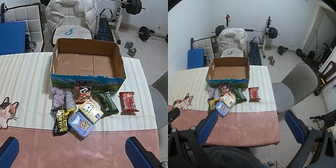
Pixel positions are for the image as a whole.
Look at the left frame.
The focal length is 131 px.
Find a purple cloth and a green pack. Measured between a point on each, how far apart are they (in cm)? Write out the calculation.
Purple cloth: pixel (57, 98), depth ≈ 54.2 cm
Green pack: pixel (106, 102), depth ≈ 54.1 cm
Gap in the image plane ≈ 20.7 cm
Depth gap = 54.2 - 54.1 = 0.1 cm
Distance = √(gap in the image plane² + depth gap²) = √(20.7² + 0.1²) = 20.7 cm
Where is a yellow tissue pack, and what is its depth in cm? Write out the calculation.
Location: (91, 110)
Opposite edges: (82, 103), (99, 119)
Size in the image = √((99 - 82)² + (119 - 103)²) = 23 px
True size ≈ 9.1 cm
Distance from the camera = focal length × true size / size in the image = 131 × 9.1 / 23 = 51.8 cm
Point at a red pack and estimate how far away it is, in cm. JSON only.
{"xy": [128, 102], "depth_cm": 55.5}
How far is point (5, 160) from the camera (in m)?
0.091
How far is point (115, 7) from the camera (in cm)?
155.7
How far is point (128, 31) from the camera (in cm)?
190.8
